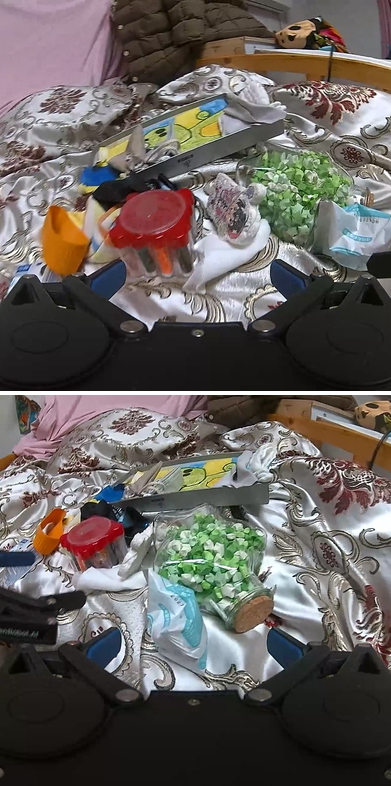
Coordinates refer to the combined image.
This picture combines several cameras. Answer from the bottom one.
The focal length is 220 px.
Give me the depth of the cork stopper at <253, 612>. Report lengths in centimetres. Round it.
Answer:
Around 21 centimetres.
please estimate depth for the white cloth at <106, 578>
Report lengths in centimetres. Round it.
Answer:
The white cloth at <106, 578> sits about 27 centimetres away.
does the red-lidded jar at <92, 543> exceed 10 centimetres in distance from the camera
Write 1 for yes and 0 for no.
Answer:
1
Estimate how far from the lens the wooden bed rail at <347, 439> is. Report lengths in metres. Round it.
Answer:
I'd estimate 0.34 metres.
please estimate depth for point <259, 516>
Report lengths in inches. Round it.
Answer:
It's 15 inches away.
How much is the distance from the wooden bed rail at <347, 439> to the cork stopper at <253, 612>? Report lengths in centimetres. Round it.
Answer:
~49 centimetres
